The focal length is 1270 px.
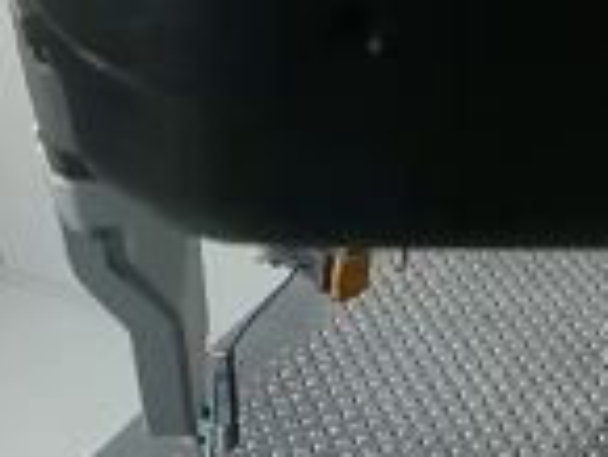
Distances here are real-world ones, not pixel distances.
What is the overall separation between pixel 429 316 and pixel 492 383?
0.093 m

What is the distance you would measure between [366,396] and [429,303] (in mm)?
129

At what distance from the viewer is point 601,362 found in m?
0.911

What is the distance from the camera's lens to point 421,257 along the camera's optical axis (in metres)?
1.044

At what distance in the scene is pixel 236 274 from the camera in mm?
2005

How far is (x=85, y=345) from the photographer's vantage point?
213.7cm

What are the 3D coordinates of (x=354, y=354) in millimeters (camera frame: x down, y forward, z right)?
(92, 923, 37)

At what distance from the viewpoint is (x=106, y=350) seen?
2.127 meters

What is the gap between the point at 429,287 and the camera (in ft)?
3.289

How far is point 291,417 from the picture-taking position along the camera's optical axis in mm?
858

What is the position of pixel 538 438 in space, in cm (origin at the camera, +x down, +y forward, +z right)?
(13.9, 83.5, 15.6)

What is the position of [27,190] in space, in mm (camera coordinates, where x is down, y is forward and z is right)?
(-63, 2182, -469)

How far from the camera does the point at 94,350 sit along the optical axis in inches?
83.77

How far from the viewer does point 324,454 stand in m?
0.822
